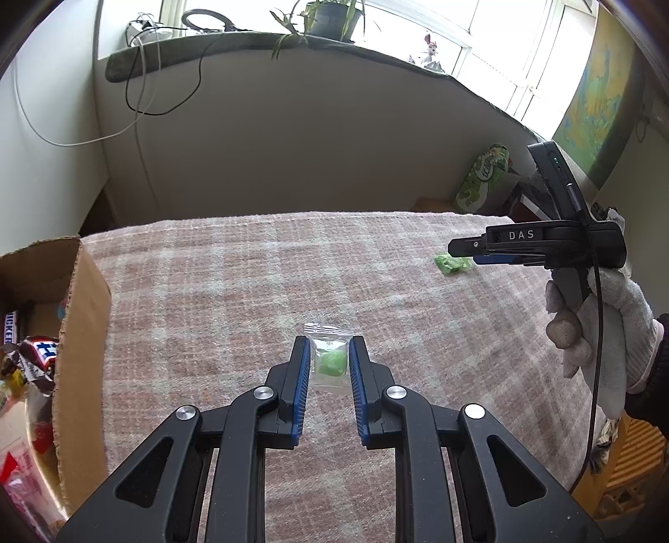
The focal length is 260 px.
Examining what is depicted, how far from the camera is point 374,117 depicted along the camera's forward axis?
555 millimetres

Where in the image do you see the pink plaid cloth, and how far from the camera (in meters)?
[234,284], 0.196 meters

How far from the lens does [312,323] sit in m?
0.19

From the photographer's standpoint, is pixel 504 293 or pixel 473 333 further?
pixel 504 293

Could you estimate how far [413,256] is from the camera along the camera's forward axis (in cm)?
26.4

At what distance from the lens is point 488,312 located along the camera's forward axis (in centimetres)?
23.9

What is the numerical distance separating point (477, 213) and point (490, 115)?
0.36 metres

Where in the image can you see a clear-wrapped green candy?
(330, 362)

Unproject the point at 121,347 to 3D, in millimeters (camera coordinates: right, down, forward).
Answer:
(-153, 52, 138)

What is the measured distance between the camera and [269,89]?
17.02 inches

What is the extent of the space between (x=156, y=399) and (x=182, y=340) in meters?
0.05

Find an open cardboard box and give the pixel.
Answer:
(80, 318)

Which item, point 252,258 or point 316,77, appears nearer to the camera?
point 252,258

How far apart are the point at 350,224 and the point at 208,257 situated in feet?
0.49

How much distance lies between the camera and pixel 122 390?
0.12 m

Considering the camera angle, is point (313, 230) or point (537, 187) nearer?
point (313, 230)

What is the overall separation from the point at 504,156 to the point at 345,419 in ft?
3.04

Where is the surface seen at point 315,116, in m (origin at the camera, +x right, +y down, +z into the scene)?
(-0.034, -0.375, 0.516)

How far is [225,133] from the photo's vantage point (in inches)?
18.86

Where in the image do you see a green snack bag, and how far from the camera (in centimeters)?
[485,176], 71.5 centimeters

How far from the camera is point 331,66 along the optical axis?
1.387 ft
